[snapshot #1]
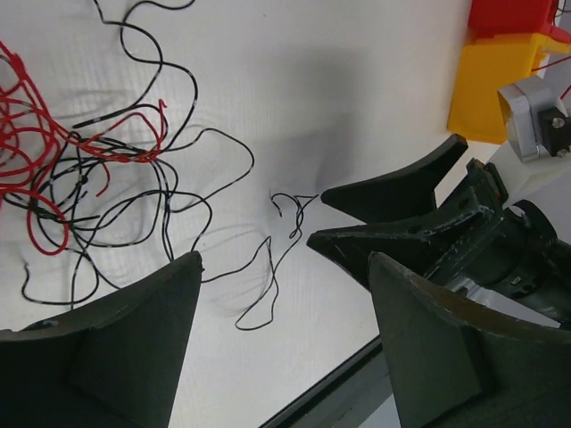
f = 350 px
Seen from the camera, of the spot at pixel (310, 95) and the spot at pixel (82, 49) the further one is the spot at pixel (310, 95).
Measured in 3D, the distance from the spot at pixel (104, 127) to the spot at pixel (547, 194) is 85.7 centimetres.
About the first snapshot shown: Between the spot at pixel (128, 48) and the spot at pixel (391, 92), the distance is 24.9 centimetres.
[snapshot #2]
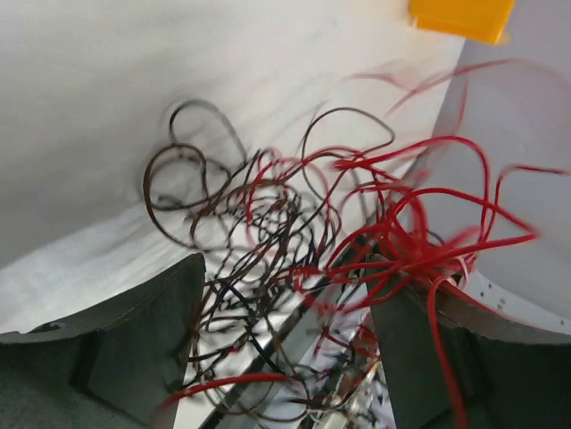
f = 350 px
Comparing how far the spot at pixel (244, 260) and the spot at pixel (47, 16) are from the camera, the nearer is the spot at pixel (47, 16).
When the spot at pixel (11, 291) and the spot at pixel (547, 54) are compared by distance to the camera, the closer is the spot at pixel (11, 291).
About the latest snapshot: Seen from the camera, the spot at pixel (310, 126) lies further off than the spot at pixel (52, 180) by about 13.4 centimetres.
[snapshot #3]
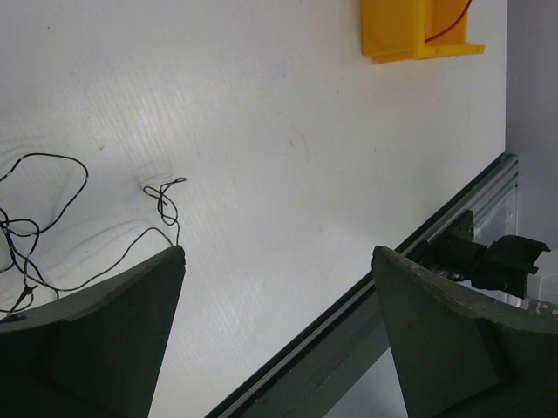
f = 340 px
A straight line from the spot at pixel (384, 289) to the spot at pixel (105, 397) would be 9.7 centimetres long.
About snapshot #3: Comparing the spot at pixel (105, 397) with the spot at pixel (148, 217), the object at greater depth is the spot at pixel (148, 217).
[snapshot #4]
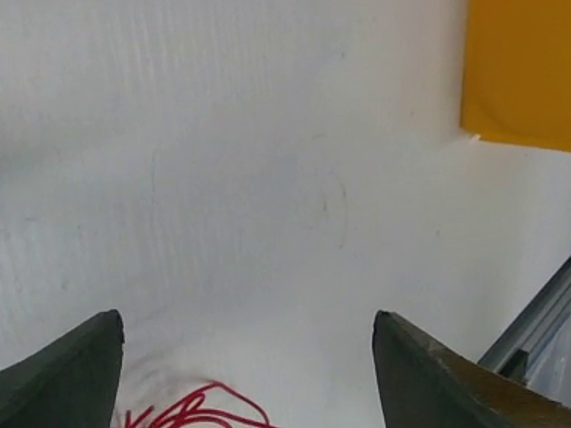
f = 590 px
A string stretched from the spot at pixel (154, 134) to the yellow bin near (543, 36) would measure 23.9 centimetres.
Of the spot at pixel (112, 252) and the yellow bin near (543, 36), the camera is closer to the spot at pixel (112, 252).
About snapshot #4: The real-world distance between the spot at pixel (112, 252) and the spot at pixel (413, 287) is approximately 24.4 centimetres.
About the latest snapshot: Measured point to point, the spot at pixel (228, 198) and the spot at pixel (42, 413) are 14.8 centimetres apart.
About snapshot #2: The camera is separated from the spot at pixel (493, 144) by 70.3 centimetres.
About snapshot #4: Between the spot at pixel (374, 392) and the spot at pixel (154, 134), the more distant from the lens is the spot at pixel (374, 392).
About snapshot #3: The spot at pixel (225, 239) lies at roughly 34.3 centimetres from the camera.
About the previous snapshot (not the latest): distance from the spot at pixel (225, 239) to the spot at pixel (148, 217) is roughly 8.0 centimetres
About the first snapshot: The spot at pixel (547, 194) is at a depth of 74.0 centimetres.
